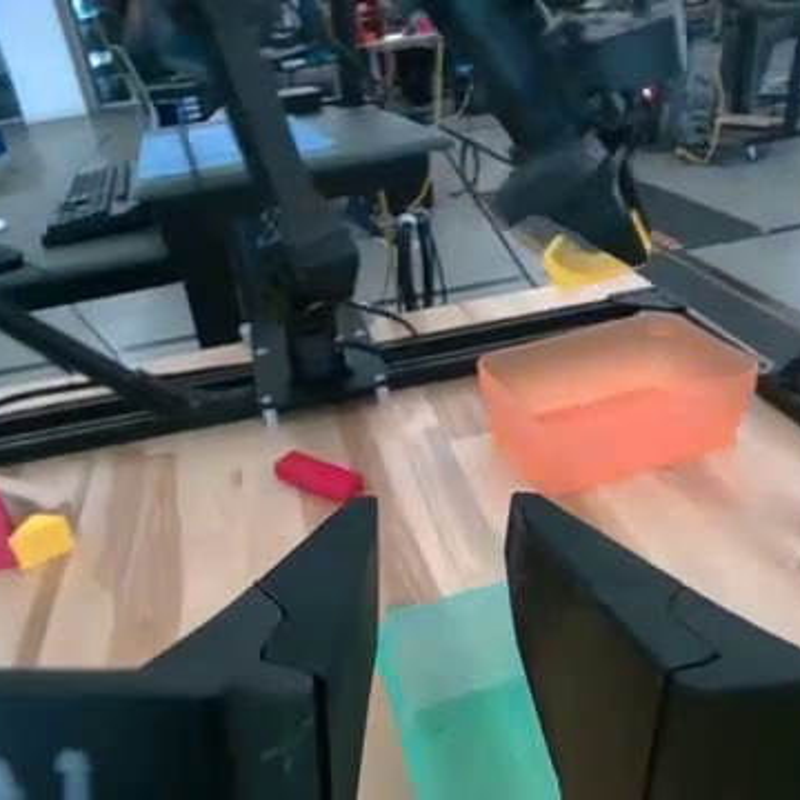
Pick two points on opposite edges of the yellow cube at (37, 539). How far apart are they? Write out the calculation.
Actual size ≈ 4.3 cm
Edge pixels: (12, 550), (69, 526)
Size in pixels = √((69 − 12)² + (550 − 526)²) = 62 px
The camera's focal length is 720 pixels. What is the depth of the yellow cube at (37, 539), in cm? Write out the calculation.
Distance from the camera = focal length × actual size / size in pixels = 720 × 4.3 / 62 = 49.9 cm
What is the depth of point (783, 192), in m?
4.147
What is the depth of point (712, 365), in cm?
57.0
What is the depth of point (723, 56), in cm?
485.8
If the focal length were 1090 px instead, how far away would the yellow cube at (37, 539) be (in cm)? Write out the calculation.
Distance from the camera = focal length × actual size / size in pixels = 1090 × 4.3 / 62 = 75.6 cm
